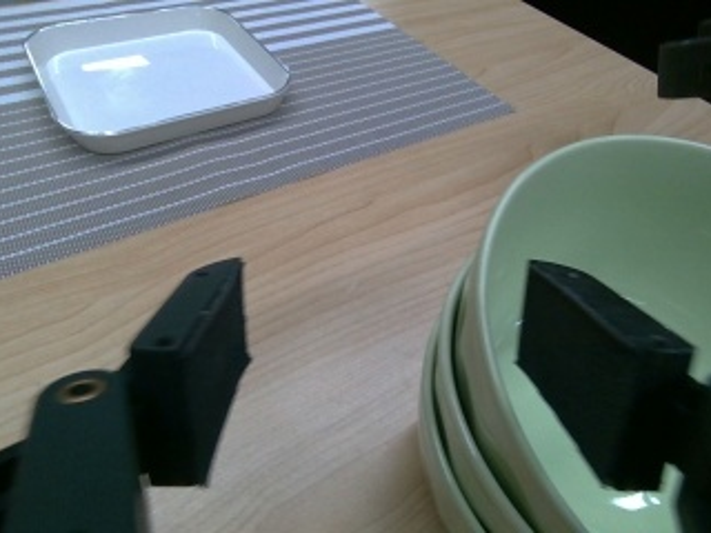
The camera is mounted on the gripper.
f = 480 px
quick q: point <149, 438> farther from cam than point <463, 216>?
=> no
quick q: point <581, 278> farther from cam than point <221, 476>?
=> no
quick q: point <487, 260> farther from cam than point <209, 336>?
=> yes
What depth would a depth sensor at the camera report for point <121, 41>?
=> 363 mm
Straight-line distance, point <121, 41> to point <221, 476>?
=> 339 mm
